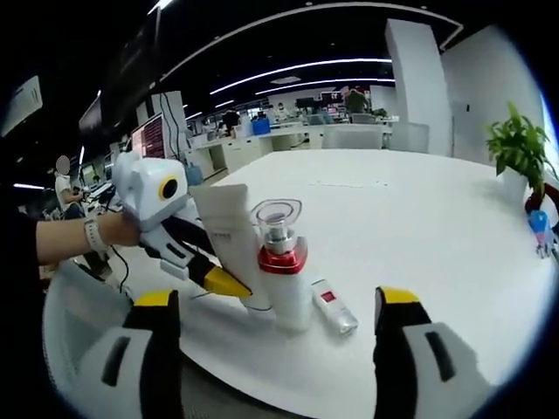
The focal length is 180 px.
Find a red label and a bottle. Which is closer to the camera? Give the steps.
Red label: pixel (328, 296), depth ≈ 20.1 cm
Bottle: pixel (284, 250), depth ≈ 13.8 cm
Compare the depths: 13.8 < 20.1
Closer to the camera: bottle
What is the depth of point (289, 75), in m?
4.487
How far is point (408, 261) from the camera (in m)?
0.245
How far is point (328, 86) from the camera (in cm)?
455.5
